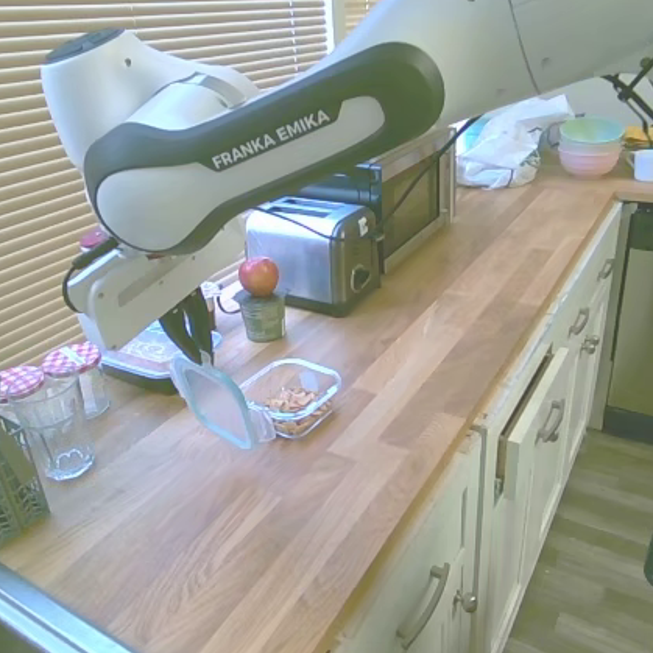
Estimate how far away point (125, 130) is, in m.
0.407
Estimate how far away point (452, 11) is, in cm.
34.9
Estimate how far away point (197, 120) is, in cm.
42.9
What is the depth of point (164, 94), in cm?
45.4
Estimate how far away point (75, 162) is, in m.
0.506
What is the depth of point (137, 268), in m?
0.568
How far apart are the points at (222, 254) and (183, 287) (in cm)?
5.8
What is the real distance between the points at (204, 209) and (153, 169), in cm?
4.1
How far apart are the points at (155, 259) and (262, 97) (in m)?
0.248
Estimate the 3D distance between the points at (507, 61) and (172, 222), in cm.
23.4
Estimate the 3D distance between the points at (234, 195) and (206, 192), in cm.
1.8
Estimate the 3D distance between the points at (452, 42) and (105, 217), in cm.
25.2
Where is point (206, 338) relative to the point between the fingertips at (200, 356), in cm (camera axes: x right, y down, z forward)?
1.1, -2.0, -1.8
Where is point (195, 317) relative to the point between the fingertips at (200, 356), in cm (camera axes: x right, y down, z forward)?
0.5, -4.5, -4.3
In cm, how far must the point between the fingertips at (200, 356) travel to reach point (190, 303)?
8.1
